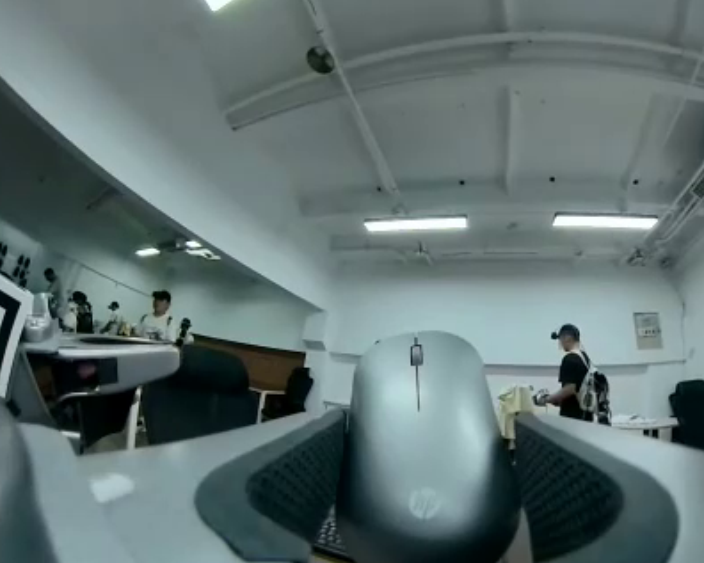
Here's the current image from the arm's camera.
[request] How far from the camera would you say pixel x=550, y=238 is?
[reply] 122.7 in.
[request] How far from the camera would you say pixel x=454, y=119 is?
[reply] 89.6 in.
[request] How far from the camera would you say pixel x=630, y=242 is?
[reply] 100.8 in.
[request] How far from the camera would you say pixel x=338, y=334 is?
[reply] 182.2 in.
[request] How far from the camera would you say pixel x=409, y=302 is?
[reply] 168.1 in.
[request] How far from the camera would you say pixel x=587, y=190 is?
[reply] 89.2 in.
